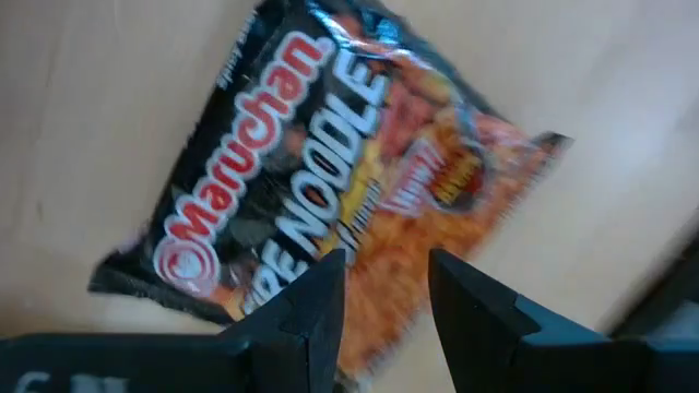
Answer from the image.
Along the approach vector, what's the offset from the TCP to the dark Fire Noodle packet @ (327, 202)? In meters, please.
0.022 m
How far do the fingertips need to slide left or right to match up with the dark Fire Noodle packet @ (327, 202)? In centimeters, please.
left by 1.9 cm
